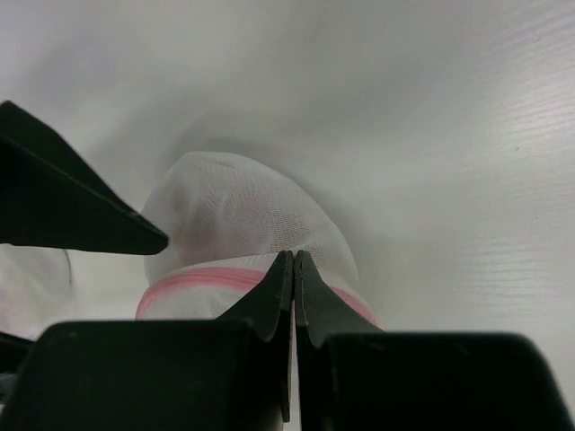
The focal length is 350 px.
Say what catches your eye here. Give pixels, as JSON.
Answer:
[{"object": "pink zip band", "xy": [207, 281]}]

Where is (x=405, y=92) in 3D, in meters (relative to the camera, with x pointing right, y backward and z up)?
(0.062, -0.192, 0.068)

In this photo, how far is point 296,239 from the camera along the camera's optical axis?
0.209 meters

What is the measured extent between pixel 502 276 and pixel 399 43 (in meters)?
0.144

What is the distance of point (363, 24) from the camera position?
7.42 inches

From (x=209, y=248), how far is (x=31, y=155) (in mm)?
107

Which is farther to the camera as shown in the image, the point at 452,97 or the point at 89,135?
the point at 89,135

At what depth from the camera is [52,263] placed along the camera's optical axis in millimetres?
390

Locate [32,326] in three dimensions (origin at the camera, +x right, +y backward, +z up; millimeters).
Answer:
(-284, -380, -121)

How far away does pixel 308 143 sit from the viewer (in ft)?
0.741

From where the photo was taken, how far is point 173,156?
0.278 meters

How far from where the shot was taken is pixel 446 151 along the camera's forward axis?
0.634 feet

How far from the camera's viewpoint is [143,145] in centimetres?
28.9

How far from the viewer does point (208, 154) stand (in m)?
0.244

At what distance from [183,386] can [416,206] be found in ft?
0.656

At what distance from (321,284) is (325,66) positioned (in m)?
0.147

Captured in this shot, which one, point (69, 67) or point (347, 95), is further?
point (69, 67)

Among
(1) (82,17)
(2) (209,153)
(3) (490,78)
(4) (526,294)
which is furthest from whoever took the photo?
(1) (82,17)
